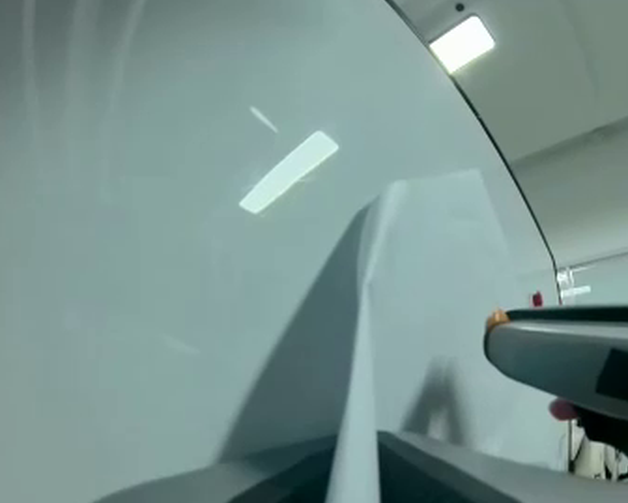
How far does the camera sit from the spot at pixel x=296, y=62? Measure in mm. It's 142 mm away.
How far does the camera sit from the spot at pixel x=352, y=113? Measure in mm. It's 159 mm away.
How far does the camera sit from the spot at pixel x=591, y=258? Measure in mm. It's 1567 mm away.
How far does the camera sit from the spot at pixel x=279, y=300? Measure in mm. It's 95 mm away.
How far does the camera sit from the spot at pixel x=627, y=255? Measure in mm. It's 1379 mm away.
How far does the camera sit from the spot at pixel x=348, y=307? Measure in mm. It's 123 mm away.
